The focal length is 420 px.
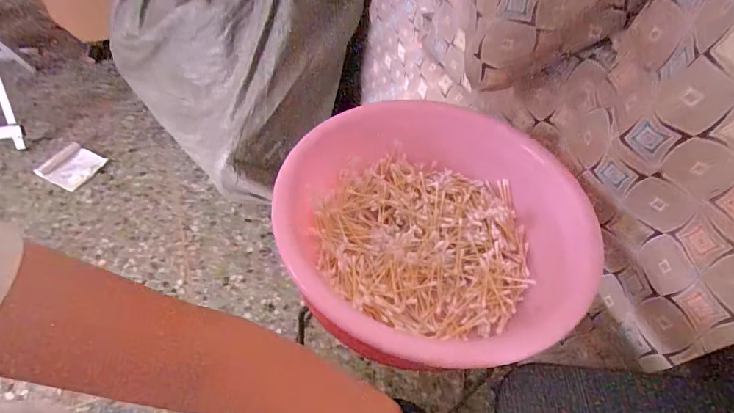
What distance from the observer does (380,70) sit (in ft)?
3.383

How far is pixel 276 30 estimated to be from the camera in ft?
2.839

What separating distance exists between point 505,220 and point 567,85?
0.205 m

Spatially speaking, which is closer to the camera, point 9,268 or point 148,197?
point 9,268

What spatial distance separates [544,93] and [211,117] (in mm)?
716

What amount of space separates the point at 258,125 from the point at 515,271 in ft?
2.177

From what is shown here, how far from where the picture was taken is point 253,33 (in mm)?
887

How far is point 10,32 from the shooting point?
1.264 metres

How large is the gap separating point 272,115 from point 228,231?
30.5cm

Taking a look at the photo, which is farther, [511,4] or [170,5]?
[170,5]

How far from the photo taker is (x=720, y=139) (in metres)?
0.372

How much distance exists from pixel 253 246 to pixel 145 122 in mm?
516

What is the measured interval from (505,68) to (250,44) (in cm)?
57.9

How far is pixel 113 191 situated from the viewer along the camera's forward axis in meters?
1.058

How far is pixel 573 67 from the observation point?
0.533 metres

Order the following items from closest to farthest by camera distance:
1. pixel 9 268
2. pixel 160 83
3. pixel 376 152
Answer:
pixel 9 268 → pixel 376 152 → pixel 160 83

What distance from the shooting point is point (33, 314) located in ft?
0.706

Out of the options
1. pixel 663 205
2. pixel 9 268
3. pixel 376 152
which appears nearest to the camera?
pixel 9 268

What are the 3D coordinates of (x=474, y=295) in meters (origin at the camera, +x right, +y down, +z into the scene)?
(0.123, 0.103, 0.489)

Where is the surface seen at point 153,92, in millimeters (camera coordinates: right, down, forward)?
(-556, -297, 1104)

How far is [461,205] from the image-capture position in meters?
0.541

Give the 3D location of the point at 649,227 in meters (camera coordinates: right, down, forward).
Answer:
(0.310, 0.023, 0.465)

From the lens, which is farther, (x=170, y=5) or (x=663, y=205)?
(x=170, y=5)
